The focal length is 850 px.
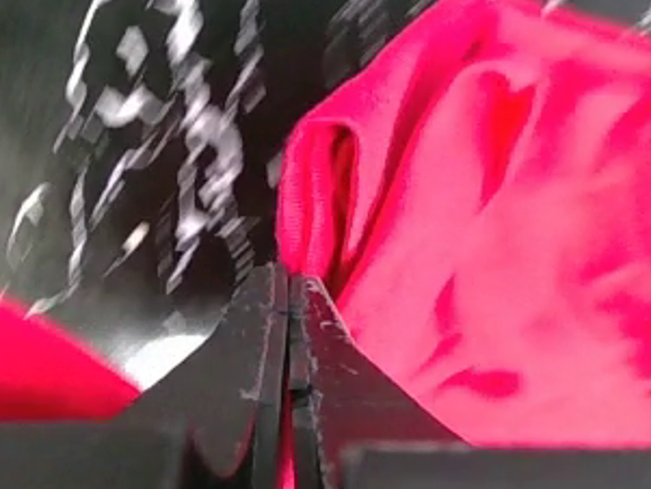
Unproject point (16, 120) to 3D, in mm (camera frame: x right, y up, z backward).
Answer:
(-110, 44, -294)

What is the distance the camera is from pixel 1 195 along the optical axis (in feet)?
0.970

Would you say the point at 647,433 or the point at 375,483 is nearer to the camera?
the point at 375,483

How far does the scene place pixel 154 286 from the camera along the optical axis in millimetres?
317

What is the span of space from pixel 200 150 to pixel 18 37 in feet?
0.249

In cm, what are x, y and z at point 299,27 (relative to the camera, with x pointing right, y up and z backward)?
(-1.0, 8.4, -32.1)

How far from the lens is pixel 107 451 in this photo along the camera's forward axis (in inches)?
1.37

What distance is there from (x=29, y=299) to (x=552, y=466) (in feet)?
0.961

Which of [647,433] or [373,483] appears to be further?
[647,433]

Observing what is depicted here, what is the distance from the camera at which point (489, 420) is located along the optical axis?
31.3cm

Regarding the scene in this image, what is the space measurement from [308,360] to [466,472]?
70mm

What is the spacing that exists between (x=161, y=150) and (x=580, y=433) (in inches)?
7.54

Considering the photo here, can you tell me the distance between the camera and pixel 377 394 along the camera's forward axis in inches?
3.66

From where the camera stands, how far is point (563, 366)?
0.319m

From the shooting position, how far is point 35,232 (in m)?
0.301

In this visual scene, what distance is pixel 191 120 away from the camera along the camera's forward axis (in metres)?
0.313

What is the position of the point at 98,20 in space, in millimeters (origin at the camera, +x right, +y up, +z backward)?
(-82, 81, -298)

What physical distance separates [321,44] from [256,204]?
67mm

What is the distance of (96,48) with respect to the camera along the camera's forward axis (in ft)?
0.981

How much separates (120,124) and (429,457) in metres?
0.287
